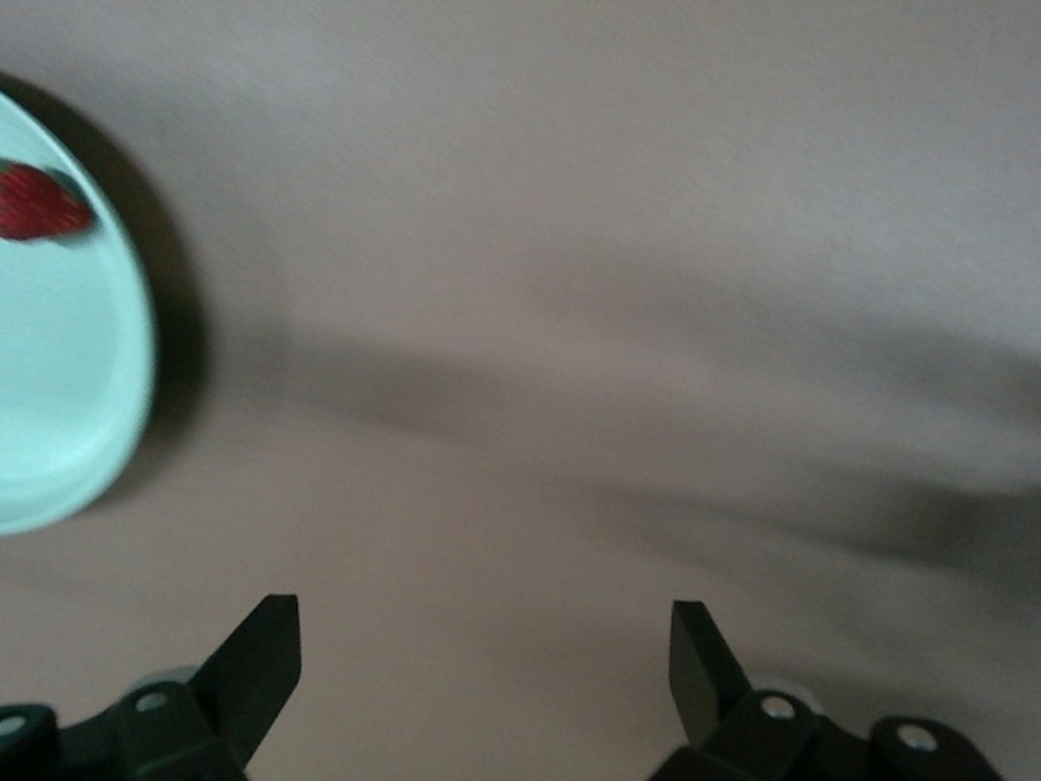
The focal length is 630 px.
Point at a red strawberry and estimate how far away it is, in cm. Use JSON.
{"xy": [38, 207], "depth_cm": 23.1}
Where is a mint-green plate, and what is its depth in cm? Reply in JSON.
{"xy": [77, 332], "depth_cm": 26.6}
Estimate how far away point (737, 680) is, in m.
0.116
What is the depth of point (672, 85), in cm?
23.4
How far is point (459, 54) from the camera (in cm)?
23.3
